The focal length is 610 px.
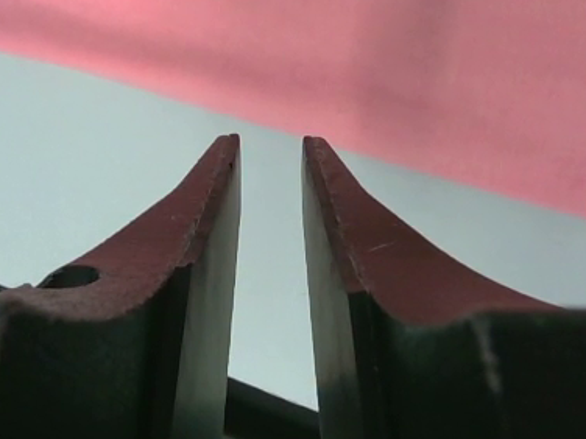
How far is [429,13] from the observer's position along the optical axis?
0.674ft

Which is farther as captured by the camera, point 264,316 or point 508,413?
point 264,316

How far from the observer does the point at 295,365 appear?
277 millimetres

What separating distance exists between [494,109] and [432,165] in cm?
3.3

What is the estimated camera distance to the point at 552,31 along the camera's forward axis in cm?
19.7

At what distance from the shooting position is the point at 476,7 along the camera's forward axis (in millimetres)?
201

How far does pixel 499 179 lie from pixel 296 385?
0.130 metres

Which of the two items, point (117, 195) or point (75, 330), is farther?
point (117, 195)

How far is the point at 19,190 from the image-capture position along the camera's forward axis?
0.963ft

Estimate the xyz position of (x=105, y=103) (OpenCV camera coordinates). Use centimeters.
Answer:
(-8.6, -5.2, 26.3)

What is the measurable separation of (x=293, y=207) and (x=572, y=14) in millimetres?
128

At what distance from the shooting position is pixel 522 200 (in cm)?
23.0

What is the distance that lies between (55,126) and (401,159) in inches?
6.42

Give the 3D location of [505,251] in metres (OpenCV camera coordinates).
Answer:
(0.084, 0.013, 0.238)

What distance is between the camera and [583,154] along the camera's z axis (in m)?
0.211

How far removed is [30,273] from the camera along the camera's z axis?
0.993 feet

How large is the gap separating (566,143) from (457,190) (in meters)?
0.045

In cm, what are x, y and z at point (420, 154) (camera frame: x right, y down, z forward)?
(5.0, -2.5, 23.3)

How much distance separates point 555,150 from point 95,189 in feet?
0.658

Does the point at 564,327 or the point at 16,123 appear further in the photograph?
the point at 16,123

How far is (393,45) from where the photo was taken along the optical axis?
0.701ft
